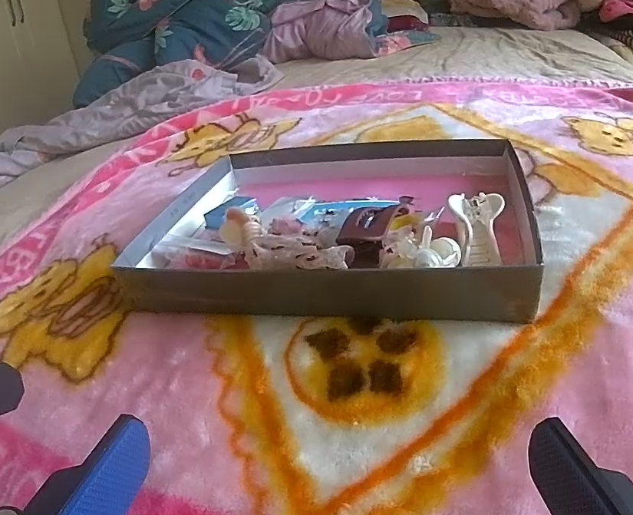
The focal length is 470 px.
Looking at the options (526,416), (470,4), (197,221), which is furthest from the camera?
(470,4)

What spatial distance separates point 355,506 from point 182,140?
67.4 centimetres

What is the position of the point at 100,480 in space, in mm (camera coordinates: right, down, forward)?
(-46, 46, 84)

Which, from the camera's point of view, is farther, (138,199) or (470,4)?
(470,4)

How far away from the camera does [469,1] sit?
1.571 meters

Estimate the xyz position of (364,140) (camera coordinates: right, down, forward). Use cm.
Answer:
(5.8, -14.7, 57.7)

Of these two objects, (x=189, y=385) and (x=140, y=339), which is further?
(x=140, y=339)

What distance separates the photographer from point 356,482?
0.205m

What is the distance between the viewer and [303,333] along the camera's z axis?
29.3cm

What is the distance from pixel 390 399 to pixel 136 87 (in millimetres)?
1150

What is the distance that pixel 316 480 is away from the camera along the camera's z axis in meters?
0.210

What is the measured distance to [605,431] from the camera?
7.39 inches

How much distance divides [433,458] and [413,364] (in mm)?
62

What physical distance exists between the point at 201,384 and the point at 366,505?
12.8 centimetres

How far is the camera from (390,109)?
2.263ft

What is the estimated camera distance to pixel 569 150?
468 millimetres

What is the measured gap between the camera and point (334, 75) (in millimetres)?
1115

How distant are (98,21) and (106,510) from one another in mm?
1654

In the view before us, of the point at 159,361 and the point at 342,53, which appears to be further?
the point at 342,53

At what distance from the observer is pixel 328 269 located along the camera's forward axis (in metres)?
0.280

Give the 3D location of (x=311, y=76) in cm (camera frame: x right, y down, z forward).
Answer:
(-1.7, -46.0, 113.7)

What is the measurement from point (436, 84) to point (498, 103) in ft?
0.553

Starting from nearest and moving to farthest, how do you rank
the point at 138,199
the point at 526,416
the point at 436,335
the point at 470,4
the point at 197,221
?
the point at 526,416, the point at 436,335, the point at 197,221, the point at 138,199, the point at 470,4
